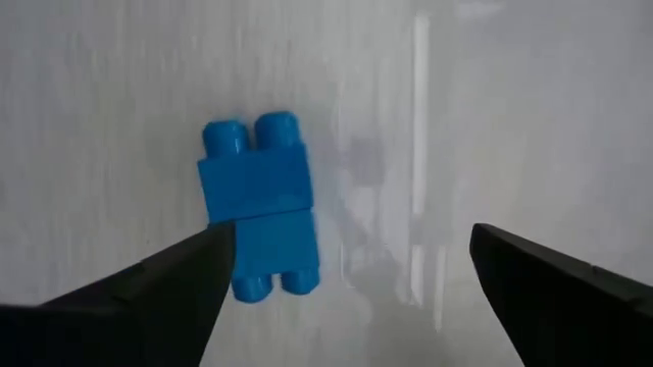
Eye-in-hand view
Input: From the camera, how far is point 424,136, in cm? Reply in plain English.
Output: The distance between the lens and point 424,136 is 23.3 cm.
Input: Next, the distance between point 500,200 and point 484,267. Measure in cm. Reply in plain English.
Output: A straight line from point 500,200 to point 484,267 would be 15.7 cm long.
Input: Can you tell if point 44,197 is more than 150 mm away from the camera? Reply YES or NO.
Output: YES
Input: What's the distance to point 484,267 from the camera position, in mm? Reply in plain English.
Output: The distance from the camera to point 484,267 is 106 mm.
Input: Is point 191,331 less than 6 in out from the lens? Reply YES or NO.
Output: YES
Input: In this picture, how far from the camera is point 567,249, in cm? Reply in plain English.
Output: Measured from the camera, point 567,249 is 24.9 cm away.
